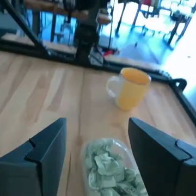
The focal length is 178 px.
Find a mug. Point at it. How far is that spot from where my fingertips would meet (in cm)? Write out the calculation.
Where the fingertips would meet: at (102, 128), depth ≈ 10.9 cm
Mug: at (130, 88), depth ≈ 46.1 cm
Ahead = object depth − fingertip depth = 46.1 − 10.9 = 35.2 cm
Right of the fingertips ≈ 10.8 cm
Down from the fingertips ≈ -4.1 cm
Straight-line distance = √(ahead² + right² + down²) = √(35.2² + 10.8² + (-4.1)²) = 37.0 cm
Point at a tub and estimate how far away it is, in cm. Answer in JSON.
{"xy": [109, 162], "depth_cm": 30.0}
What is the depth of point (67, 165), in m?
0.340
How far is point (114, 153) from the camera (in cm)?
32.1
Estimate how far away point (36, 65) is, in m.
0.631
